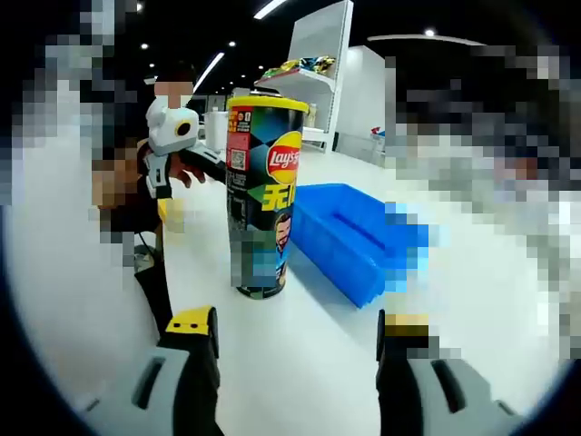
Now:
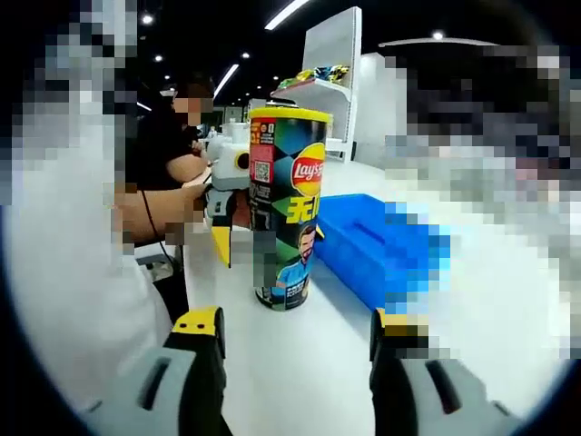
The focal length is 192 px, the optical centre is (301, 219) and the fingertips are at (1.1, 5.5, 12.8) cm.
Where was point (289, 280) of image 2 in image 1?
[266, 268]
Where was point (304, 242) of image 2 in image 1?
[280, 229]
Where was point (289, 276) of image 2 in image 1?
[265, 264]
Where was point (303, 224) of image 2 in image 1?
[279, 212]
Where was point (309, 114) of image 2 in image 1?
[286, 103]
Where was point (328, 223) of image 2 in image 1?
[305, 212]
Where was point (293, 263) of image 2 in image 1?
[270, 251]
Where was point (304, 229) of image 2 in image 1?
[280, 217]
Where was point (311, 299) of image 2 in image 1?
[289, 287]
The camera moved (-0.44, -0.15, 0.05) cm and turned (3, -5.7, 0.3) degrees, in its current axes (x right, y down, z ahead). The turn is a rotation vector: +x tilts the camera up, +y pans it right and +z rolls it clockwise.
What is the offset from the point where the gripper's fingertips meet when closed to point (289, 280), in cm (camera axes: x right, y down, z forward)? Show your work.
Match in image 1: (266, 268)
Lens distortion: small
With the camera's turn undone = (266, 268) rotated by (-3, 5.7, -0.3) degrees = (285, 278)
Disparity in x = 285 - 289 = -4 px, too small to triangulate
Estimated depth ≈ 18.4 cm
Right of the camera ≈ -1.2 cm
Down from the camera ≈ 6.0 cm
From the fingertips = (right, down, depth) - fingertips = (-1.2, 6.0, 18.4) - (1.1, 5.5, 12.8) = (-2.3, 0.5, 5.6) cm
Between the fingers? no
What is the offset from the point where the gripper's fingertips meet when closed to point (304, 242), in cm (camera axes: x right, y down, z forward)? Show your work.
Match in image 1: (280, 229)
Lens distortion: small
With the camera's turn undone = (280, 229) rotated by (-3, 5.7, -0.3) degrees = (299, 239)
Disparity in x = 299 - 304 = -5 px, too small to triangulate
Estimated depth ≈ 17.0 cm
Right of the camera = (x - centre x) × depth / focal length = (304 - 301) × 17.0 / 192 = 0.3 cm
Down from the camera = (y - centre y) × depth / focal length = (242 - 219) × 17.0 / 192 = 2.0 cm
From the fingertips = (right, down, depth) - fingertips = (0.3, 2.0, 17.0) - (1.1, 5.5, 12.8) = (-0.8, -3.5, 4.2) cm
Between the fingers? no
